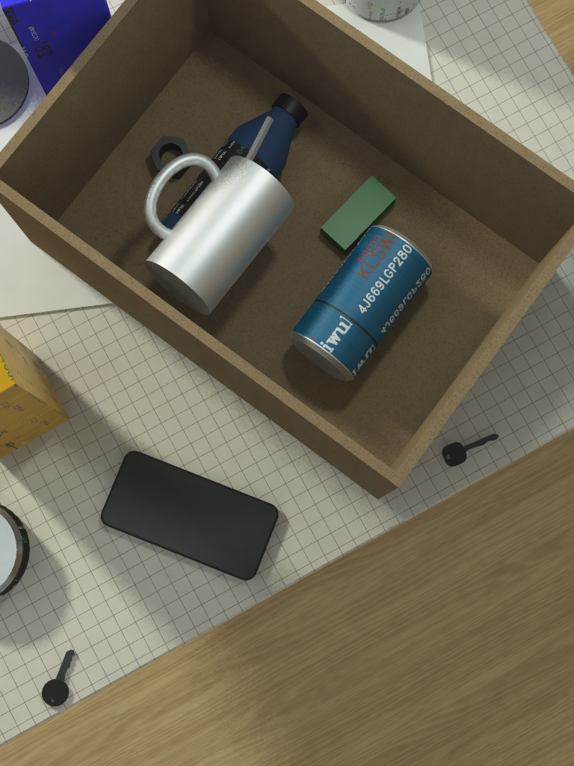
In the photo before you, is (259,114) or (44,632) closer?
(44,632)

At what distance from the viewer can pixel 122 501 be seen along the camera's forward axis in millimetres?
946

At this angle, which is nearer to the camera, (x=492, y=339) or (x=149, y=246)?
(x=492, y=339)

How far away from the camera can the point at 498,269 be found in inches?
38.63

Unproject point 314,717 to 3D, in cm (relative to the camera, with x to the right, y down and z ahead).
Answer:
(3.7, 45.5, 151.7)

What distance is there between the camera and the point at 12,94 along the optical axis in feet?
3.290

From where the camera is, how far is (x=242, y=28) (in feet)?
3.151

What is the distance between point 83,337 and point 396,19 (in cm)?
40.7

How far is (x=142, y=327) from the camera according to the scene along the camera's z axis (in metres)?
0.977

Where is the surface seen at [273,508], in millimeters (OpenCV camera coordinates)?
(-11, 106, 946)

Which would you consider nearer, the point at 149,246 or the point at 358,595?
the point at 149,246

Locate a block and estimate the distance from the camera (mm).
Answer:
[357, 215], 970 mm

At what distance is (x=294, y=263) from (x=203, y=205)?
13.1cm

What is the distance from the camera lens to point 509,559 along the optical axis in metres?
1.551

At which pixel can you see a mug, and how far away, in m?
(214, 229), 0.866 m

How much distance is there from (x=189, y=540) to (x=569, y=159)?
47.8cm

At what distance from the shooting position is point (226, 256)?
86.9 cm

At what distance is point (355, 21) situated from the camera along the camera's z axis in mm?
1019

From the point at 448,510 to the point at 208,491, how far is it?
68.5cm
